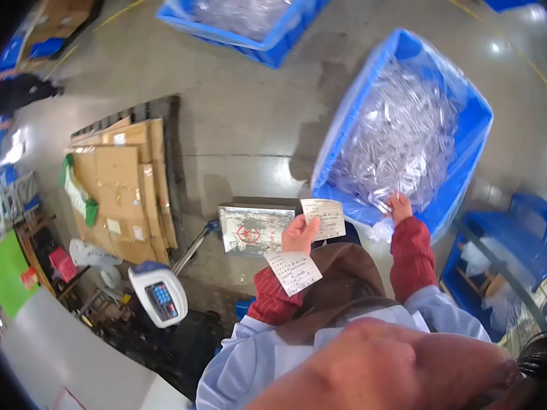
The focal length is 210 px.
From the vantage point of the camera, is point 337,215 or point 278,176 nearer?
point 337,215

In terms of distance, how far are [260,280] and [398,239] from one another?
0.344 m

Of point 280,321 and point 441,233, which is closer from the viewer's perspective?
point 280,321

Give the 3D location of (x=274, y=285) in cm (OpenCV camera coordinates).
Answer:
(0.0, 14.0, 34.5)

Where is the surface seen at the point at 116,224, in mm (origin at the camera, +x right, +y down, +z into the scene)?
(-1045, 126, 1097)

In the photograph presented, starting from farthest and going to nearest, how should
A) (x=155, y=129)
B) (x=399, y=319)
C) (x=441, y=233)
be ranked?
(x=155, y=129)
(x=441, y=233)
(x=399, y=319)

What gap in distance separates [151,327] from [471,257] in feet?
7.643

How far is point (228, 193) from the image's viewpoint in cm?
116.9

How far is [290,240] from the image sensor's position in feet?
1.202

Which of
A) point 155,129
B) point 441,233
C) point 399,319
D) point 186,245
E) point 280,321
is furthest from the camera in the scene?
point 186,245

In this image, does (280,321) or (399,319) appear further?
(280,321)

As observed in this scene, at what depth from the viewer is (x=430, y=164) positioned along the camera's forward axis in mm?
720

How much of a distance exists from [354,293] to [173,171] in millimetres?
1043

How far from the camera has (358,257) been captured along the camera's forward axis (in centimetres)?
57.5

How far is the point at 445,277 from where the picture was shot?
1187 millimetres

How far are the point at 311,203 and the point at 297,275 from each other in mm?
130

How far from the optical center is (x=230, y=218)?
111.1 cm

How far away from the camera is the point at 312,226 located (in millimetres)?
367

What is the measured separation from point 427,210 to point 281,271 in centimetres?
82.5

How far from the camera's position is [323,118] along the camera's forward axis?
0.939 m

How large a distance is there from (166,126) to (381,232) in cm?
113.1

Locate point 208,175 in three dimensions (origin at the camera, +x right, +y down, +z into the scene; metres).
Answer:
(-0.380, -0.171, 1.168)

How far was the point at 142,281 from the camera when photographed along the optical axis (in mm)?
554
